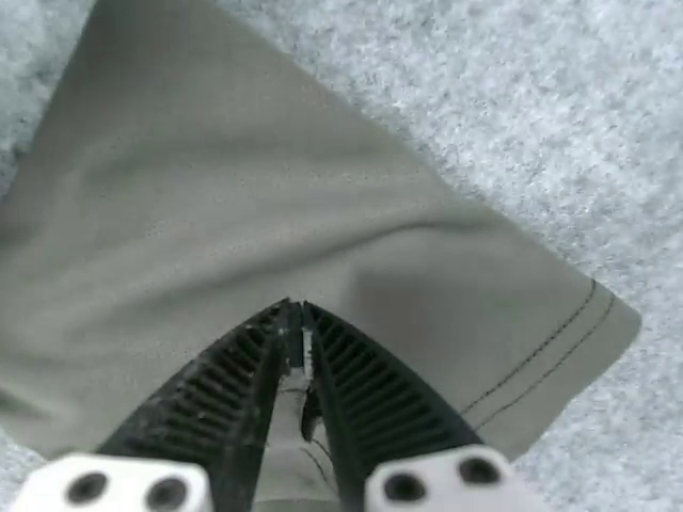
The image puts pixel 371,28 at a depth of 0.13 m.
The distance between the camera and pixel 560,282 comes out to 0.16 m.
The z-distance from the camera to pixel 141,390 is 0.17 m.
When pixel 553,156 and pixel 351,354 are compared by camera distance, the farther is pixel 553,156.
